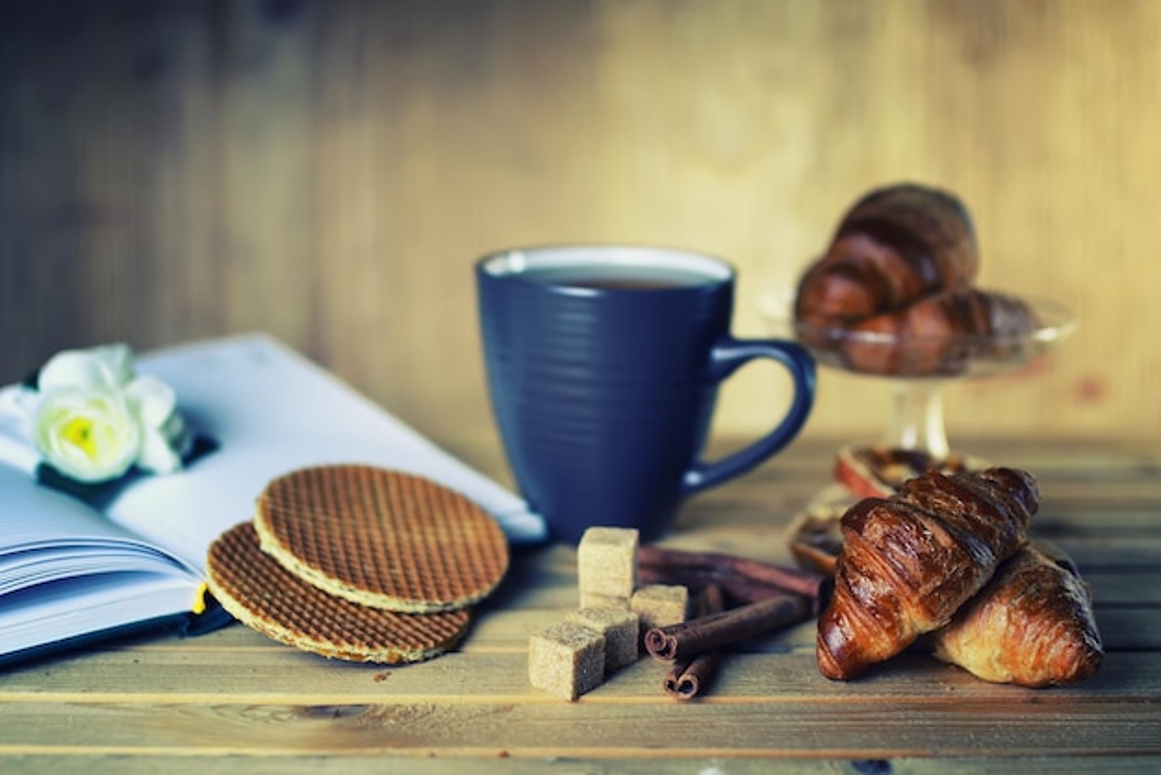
1. How far would I have to move to get from the croissant on glass stand at (904, 288) to the flaky croissant crust at (918, 560) in a straight line? Roughly is fine. Reply in plain English.
Around 175 millimeters, point to point.
2. How far would I have to move to get from the point at (201, 520) to the blue ceramic mug at (620, 379) in a straight line? Roughly is fine. Reply in plain English.
Around 165 millimeters, point to point.
3. How far would I have to move to get from the caramel waffle cookie at (319, 609) to the glass cake stand at (924, 364) in a straight line? Roughly is fine. Reply in plain English.
Around 264 millimeters, point to point.
4. How far would I have to move to get from the point at (1067, 63) to the point at (446, 401) in a straight line? Roughly is fine. Reply in plain English.
Around 357 millimeters, point to point.
5. the camera and the blue ceramic mug more than 400 millimeters apart?
Yes
6. Work out which of the flaky croissant crust at (918, 560) and the croissant on glass stand at (904, 288) is closer to the camera. Reply in plain English.
the flaky croissant crust
7. the depth at the point at (201, 520)? Roughly is fine. Reply in plain English.
735 millimeters from the camera.
8. In this picture, how far from the camera is the glass cake stand at (924, 364)? Roughly is fine. Reply in plain English.
Maybe 794 millimeters.
